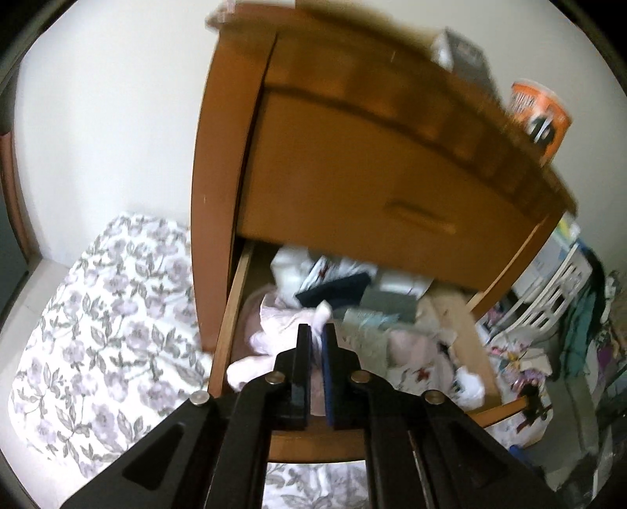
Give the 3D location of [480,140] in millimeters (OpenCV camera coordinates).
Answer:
(159, -122, 163)

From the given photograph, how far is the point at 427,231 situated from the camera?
243 mm

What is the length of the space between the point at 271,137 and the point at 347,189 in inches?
3.24

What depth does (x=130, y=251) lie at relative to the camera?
48.6 cm

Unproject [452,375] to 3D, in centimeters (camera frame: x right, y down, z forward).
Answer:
(18.6, 14.1, 25.9)

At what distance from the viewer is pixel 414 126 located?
0.544ft

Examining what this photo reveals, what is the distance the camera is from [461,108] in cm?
14.2

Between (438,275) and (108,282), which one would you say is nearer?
(438,275)

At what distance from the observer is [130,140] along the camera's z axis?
449 mm

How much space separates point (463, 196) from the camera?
0.21 metres

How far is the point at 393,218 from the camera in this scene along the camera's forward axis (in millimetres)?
232

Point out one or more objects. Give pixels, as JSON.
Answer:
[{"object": "pink cloth", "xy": [274, 337]}, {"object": "orange can", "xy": [539, 118]}]

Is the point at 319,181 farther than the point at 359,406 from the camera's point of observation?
Yes

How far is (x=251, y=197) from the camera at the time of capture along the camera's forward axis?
213 mm

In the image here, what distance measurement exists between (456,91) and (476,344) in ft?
1.11

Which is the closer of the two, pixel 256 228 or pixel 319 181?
pixel 319 181

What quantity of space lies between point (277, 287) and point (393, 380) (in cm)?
18.8

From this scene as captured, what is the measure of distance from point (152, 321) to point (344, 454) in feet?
1.43
